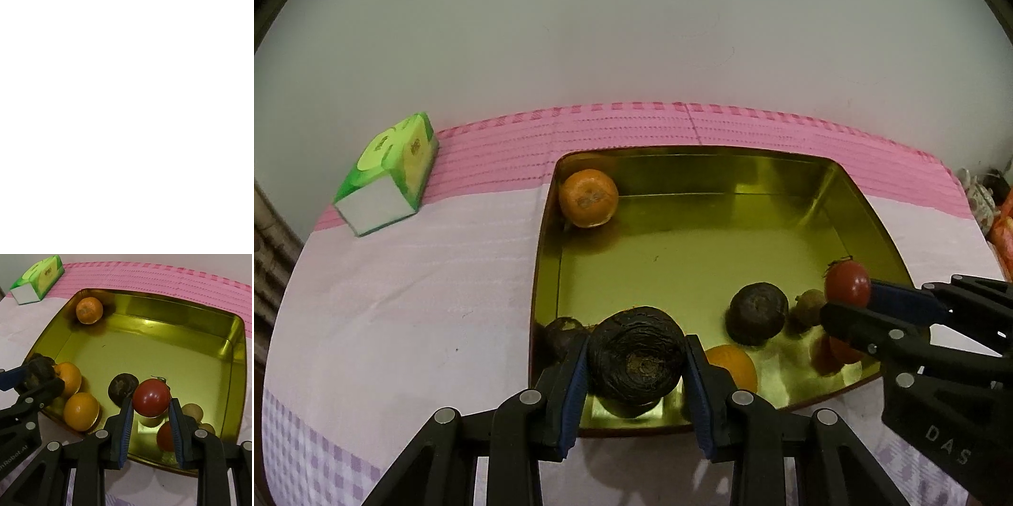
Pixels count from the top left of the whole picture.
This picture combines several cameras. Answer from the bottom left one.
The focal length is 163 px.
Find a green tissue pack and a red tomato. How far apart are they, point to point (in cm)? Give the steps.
Green tissue pack: pixel (38, 279), depth ~ 27.8 cm
Red tomato: pixel (151, 397), depth ~ 11.0 cm
Difference in the image plane ~ 33.6 cm
Depth difference = 27.8 - 11.0 = 16.8 cm
Total distance = sqrt(difference in the image plane**2 + depth difference**2) = sqrt(33.6**2 + 16.8**2) = 37.6 cm
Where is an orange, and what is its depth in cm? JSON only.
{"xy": [89, 310], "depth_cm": 21.7}
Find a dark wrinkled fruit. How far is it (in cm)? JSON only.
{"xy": [38, 370], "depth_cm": 12.8}
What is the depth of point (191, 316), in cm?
20.2
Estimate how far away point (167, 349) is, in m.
0.209
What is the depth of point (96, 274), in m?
0.332
